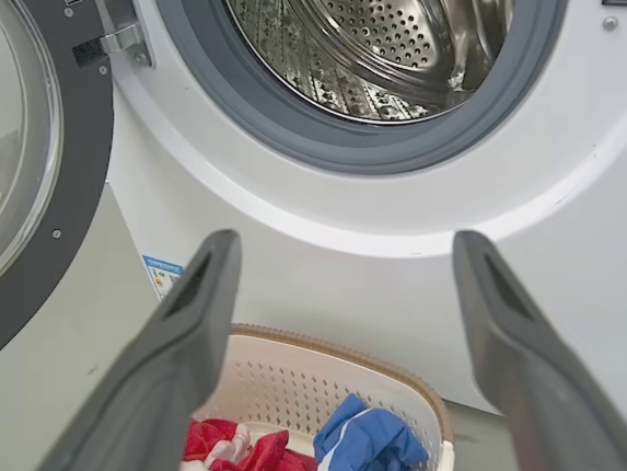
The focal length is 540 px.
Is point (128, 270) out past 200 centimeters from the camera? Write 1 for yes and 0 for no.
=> 0
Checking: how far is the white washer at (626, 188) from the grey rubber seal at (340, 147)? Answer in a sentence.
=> The grey rubber seal at (340, 147) lies at a distance from the white washer at (626, 188) of about 23.5 centimeters.
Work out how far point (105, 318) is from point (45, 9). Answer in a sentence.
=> A straight line from point (105, 318) to point (45, 9) would be 52.6 centimeters long.
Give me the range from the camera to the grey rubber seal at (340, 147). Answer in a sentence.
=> Along the camera's viewing axis, the grey rubber seal at (340, 147) is 49.0 centimeters out.
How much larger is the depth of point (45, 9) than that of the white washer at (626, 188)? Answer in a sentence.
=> The depth gap between the white washer at (626, 188) and the farther point (45, 9) is 6.0 centimeters.
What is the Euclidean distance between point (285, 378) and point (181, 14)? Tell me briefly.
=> The Euclidean distance from point (285, 378) to point (181, 14) measures 38.1 centimeters.
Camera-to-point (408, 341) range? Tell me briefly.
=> Point (408, 341) has a depth from the camera of 58.3 centimeters.
